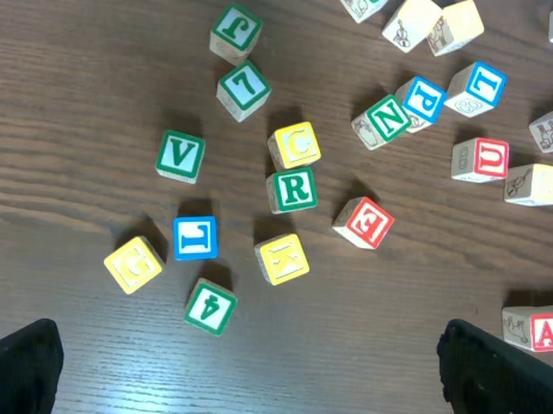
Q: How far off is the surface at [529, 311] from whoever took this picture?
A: 334mm
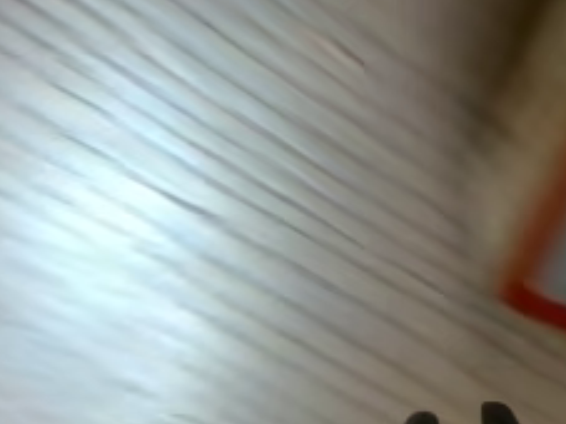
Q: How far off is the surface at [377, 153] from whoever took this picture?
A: 111mm
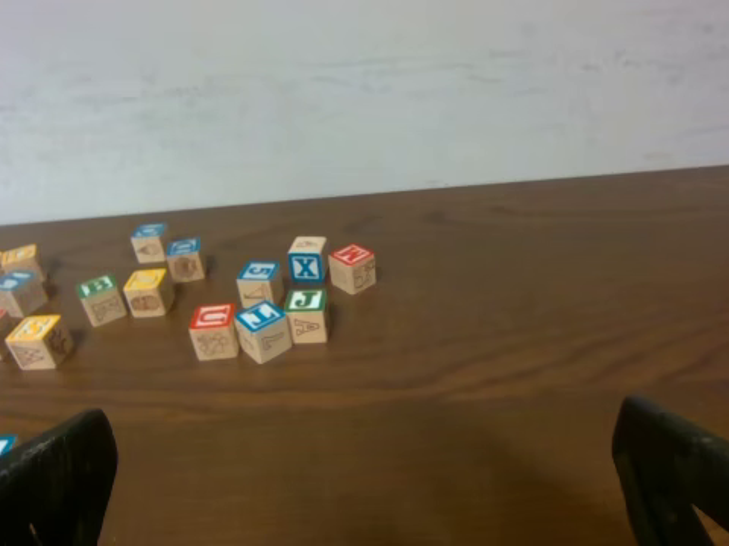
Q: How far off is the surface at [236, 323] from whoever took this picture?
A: 364mm
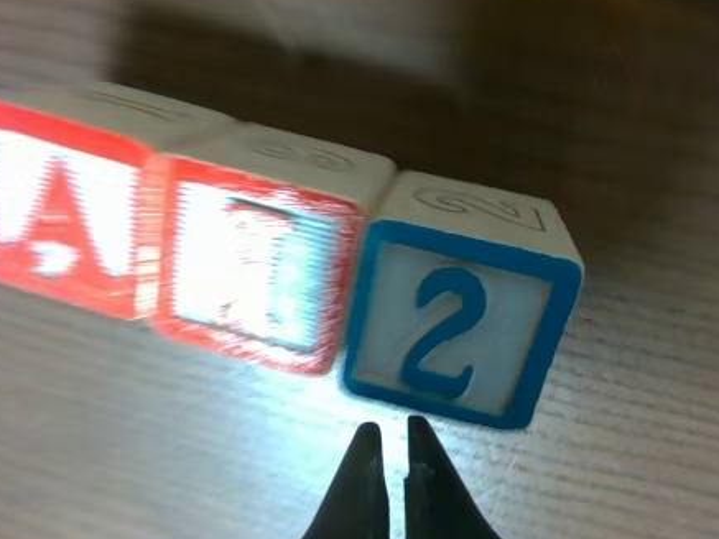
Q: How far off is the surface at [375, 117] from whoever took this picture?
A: 95mm
